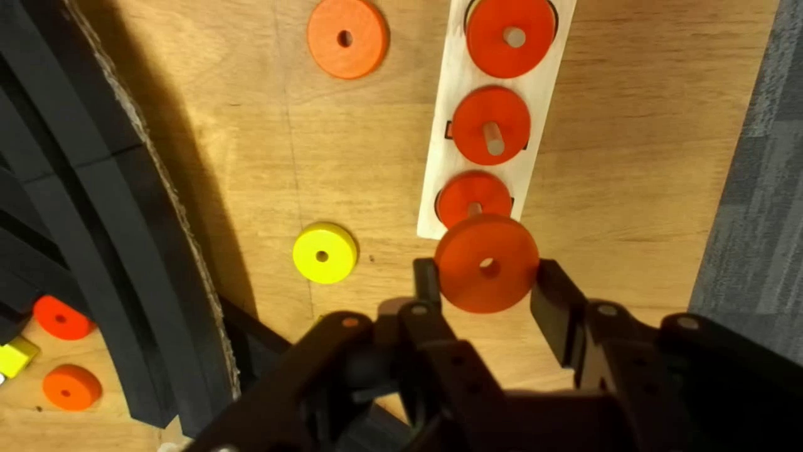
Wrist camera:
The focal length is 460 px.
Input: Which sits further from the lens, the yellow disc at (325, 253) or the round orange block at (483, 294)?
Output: the yellow disc
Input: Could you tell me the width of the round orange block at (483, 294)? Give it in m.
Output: Best guess: 0.036 metres.
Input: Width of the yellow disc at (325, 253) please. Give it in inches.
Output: Somewhere near 1.5 inches.
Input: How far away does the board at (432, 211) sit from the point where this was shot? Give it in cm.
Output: About 26.0 centimetres.
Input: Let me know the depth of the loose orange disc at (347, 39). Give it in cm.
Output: Maybe 22.5 centimetres.
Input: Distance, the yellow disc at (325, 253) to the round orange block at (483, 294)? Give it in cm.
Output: Straight line: 13.4 centimetres.
